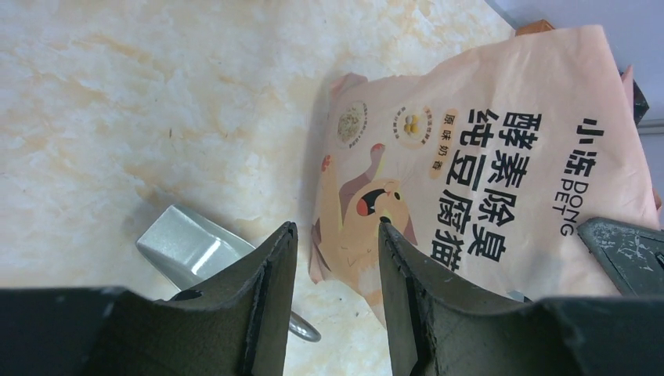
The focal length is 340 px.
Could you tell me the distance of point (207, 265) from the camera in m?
0.372

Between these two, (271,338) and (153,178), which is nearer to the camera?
(271,338)

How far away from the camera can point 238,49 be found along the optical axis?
1.220ft

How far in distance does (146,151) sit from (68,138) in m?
0.063

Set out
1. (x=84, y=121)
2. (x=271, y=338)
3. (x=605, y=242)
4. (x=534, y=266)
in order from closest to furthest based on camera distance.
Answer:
(x=271, y=338)
(x=605, y=242)
(x=534, y=266)
(x=84, y=121)

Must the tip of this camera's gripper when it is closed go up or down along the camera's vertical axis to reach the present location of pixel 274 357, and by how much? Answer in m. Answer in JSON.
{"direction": "down", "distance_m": 0.028}

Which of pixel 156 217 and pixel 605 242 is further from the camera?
pixel 156 217

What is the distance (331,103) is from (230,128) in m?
0.121

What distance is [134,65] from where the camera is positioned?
0.325 meters

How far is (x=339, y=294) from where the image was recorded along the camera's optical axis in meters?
0.461

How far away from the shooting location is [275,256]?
10.1 cm

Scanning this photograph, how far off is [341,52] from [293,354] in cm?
39.4

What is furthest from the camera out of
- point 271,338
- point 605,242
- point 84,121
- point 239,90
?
point 239,90

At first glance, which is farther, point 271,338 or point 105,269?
point 105,269

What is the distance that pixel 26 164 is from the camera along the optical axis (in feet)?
0.959

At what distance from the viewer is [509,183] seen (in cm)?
21.8

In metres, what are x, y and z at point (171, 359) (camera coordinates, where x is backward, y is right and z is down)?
(-0.043, -0.021, 0.022)

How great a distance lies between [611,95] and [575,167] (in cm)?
4.4

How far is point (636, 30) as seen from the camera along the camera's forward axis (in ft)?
1.800

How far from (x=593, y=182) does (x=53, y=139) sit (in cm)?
41.5

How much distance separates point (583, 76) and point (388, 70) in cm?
30.0

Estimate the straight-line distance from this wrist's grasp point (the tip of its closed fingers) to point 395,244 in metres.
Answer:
0.038

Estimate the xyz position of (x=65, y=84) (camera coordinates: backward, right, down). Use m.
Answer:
(-0.301, -0.245, -0.093)

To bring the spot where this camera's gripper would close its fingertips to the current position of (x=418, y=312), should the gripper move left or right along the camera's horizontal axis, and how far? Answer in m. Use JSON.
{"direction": "right", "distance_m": 0.019}

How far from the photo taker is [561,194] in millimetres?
196

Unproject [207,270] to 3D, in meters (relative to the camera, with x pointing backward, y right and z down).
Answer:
(-0.371, -0.144, 0.091)

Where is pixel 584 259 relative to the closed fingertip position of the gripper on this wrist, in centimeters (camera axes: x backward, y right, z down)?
(-3.7, 13.7, 2.0)
